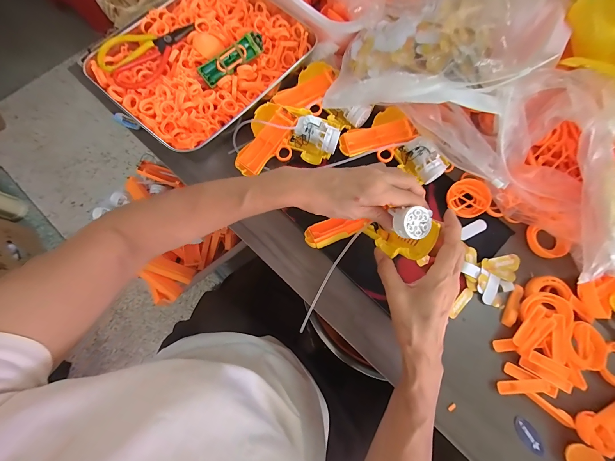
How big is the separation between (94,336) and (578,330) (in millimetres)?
1331

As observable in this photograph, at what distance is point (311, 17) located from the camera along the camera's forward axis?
0.44 meters

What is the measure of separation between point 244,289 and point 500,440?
486mm

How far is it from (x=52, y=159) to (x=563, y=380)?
188.9 cm

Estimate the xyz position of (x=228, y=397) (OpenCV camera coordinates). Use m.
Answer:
(-0.075, 0.158, 0.256)

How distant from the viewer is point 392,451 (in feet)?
0.91

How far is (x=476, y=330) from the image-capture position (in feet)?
1.22

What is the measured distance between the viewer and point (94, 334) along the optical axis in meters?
0.99

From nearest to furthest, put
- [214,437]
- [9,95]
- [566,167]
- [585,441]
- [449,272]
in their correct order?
[214,437] → [449,272] → [585,441] → [566,167] → [9,95]

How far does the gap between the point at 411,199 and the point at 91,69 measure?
498mm

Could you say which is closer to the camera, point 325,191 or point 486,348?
point 325,191

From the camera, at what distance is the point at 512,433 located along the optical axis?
34.0 centimetres

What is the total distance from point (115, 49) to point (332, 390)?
2.106ft

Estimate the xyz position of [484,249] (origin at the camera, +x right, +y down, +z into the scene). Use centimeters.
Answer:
(26.0, 2.7, 39.8)

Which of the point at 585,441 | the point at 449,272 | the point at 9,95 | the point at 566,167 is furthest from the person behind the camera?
the point at 9,95

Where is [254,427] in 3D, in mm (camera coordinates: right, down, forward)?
(-49, 180, 248)

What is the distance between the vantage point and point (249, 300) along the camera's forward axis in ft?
1.96

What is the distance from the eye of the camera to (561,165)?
16.33 inches

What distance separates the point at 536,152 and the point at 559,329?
25.9 cm

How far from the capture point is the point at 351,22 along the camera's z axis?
0.42 m

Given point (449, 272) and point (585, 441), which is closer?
point (449, 272)

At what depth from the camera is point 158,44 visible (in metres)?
0.43
